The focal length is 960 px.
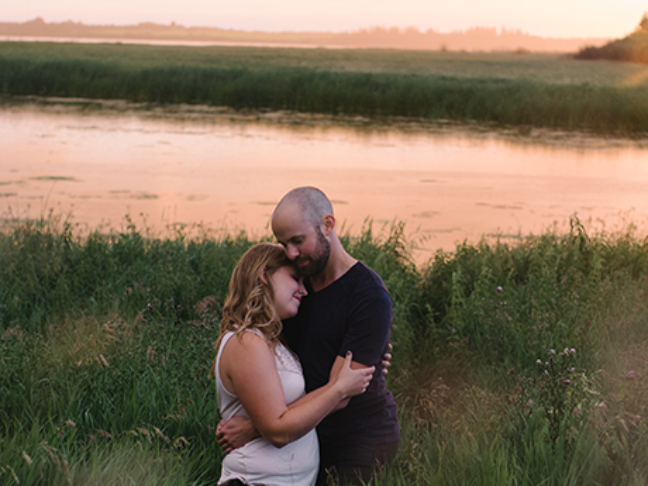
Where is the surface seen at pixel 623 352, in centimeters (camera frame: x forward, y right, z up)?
(687, 219, -80)

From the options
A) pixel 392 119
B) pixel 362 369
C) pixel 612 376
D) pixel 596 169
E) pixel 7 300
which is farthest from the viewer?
pixel 392 119

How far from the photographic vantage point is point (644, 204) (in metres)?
18.5

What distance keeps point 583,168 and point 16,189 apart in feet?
44.6

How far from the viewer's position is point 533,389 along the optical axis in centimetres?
547

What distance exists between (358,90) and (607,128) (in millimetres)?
12095

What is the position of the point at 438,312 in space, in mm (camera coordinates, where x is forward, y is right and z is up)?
(9104, 1102, -665)

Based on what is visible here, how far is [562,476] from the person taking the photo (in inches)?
160

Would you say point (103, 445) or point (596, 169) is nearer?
point (103, 445)

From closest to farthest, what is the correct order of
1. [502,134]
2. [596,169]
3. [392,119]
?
[596,169] → [502,134] → [392,119]

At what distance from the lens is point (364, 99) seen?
42432mm

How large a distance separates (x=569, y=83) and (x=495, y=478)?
45.9 metres

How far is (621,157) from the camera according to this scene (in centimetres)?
2703

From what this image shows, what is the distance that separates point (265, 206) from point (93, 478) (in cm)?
1403

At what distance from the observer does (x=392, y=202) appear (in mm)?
18060

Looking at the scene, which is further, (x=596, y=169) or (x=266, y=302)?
(x=596, y=169)

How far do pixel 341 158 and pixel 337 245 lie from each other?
20.8 meters

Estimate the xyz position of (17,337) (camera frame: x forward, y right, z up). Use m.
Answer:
(7.14, -2.24, -0.71)

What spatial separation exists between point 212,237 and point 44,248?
10.4 feet

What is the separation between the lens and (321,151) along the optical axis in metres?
26.8

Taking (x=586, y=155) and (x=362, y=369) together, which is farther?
(x=586, y=155)

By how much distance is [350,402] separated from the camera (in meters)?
4.54

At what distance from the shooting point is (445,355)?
303 inches
